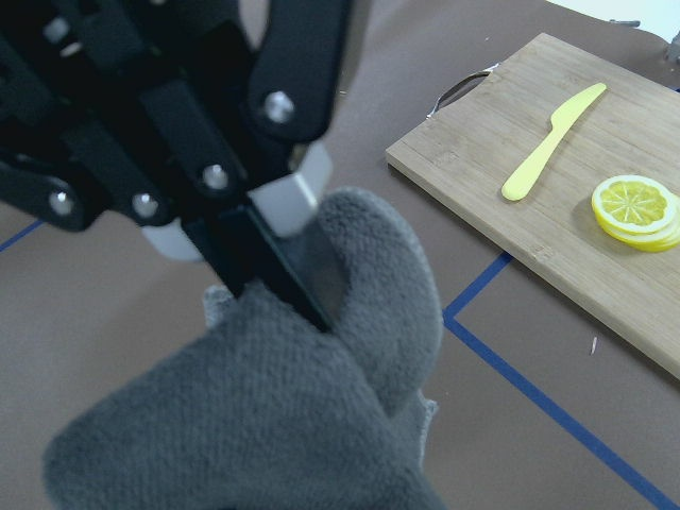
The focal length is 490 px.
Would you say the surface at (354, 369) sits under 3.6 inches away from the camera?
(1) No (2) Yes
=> 1
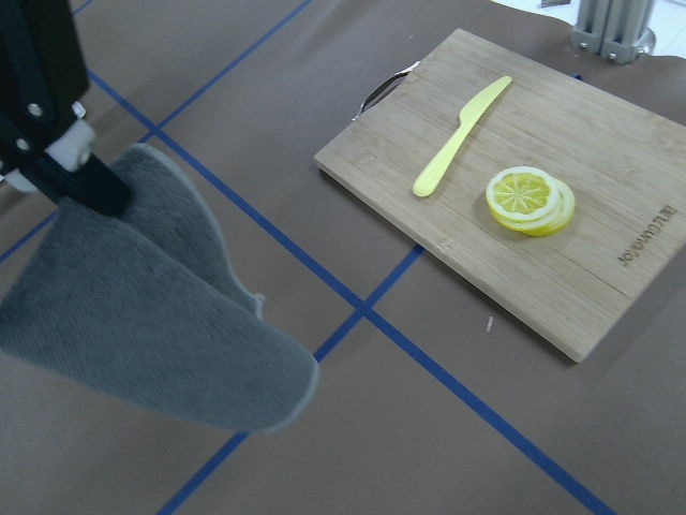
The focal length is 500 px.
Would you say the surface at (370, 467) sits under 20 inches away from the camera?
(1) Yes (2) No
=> 1
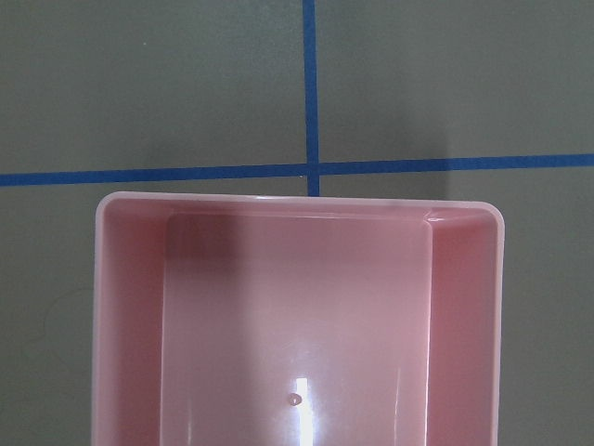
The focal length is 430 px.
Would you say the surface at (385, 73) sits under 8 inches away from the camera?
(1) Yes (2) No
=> 2
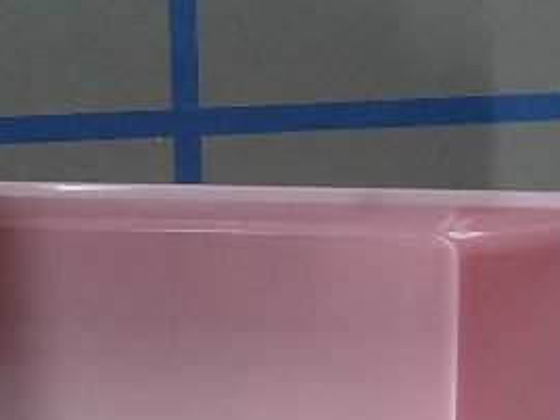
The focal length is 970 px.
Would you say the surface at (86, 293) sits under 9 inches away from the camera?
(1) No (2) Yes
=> 1
